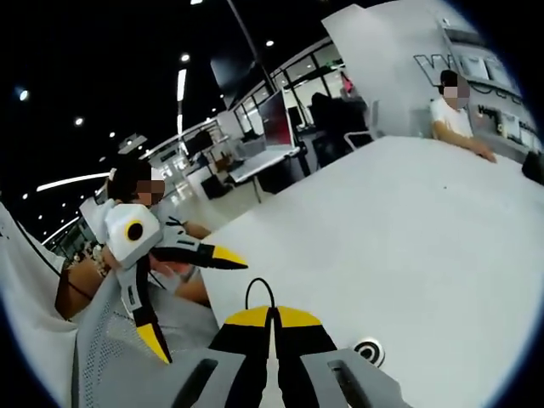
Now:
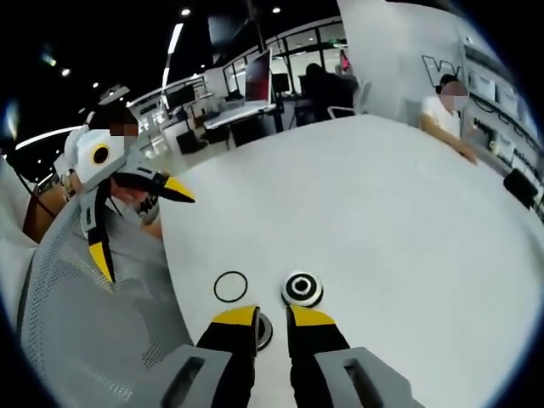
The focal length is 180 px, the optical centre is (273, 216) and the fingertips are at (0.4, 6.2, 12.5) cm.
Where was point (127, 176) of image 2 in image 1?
[168, 250]
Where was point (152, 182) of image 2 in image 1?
[197, 253]
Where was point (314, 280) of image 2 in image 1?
[377, 346]
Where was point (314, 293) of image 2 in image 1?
[377, 358]
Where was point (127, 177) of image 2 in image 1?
[167, 251]
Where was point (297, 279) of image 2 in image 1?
[362, 347]
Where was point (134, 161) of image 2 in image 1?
[172, 234]
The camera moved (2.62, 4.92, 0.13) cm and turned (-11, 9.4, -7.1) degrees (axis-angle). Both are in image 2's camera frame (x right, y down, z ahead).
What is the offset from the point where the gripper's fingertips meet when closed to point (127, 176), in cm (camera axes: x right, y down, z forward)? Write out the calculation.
In image 1: (168, 250)
Lens distortion: too large to triangulate
Depth by eye ≈ 17.7 cm
Right of the camera ≈ -19.4 cm
Down from the camera ≈ -5.4 cm
Offset = (right, down, depth) - fingertips = (-19.4, -5.4, 17.7) - (0.4, 6.2, 12.5) = (-19.8, -11.6, 5.2) cm
If I closed now, would that point be between the fingertips? no
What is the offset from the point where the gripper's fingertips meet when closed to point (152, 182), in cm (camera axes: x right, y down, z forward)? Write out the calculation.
In image 1: (197, 253)
Lens distortion: too large to triangulate
Depth by eye ≈ 19.4 cm
Right of the camera ≈ -15.9 cm
Down from the camera ≈ -4.5 cm
Offset = (right, down, depth) - fingertips = (-15.9, -4.5, 19.4) - (0.4, 6.2, 12.5) = (-16.3, -10.7, 6.9) cm
If I closed now, would that point be between the fingertips? no
